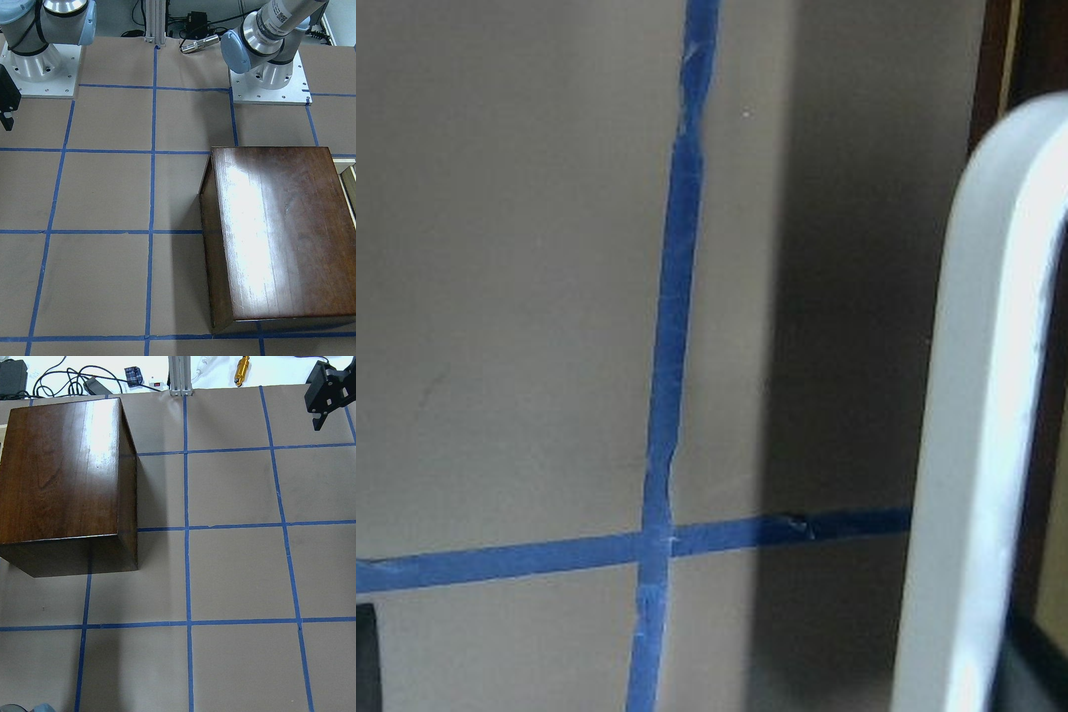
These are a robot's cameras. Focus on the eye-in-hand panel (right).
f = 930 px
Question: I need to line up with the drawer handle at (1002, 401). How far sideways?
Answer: Approximately 5.7 cm to the right.

